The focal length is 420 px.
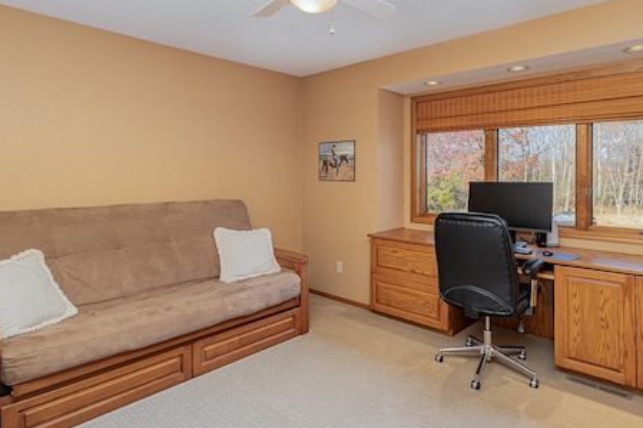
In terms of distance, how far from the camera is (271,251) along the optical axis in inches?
146

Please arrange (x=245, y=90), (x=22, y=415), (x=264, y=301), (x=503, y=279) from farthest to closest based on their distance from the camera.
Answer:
(x=245, y=90)
(x=264, y=301)
(x=503, y=279)
(x=22, y=415)

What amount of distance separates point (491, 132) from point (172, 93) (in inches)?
116

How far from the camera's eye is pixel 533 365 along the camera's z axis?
3046 millimetres

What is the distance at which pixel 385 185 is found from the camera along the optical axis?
4187 millimetres

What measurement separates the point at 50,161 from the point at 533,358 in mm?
3871

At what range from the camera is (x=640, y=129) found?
2.97m

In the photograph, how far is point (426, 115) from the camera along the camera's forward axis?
421cm

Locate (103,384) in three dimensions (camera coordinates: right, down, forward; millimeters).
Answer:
(-1246, 966, 2526)

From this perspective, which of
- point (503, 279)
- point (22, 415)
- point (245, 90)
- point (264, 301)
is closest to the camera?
point (22, 415)

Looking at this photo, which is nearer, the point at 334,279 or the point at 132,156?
the point at 132,156

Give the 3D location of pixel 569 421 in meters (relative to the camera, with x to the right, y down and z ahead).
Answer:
(1.39, 1.15, 2.38)

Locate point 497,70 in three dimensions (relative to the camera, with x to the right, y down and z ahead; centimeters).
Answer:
(146, -119, 329)

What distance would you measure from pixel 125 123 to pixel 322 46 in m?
1.80

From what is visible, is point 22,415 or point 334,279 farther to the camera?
point 334,279

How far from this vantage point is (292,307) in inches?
141

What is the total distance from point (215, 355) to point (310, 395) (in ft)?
2.52

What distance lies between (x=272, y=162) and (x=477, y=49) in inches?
94.4

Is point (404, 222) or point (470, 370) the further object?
point (404, 222)

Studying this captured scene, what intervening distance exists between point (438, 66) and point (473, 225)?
5.10ft

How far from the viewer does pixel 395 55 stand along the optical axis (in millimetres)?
3802

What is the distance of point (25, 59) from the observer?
291 centimetres

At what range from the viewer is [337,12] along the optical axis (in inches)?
110
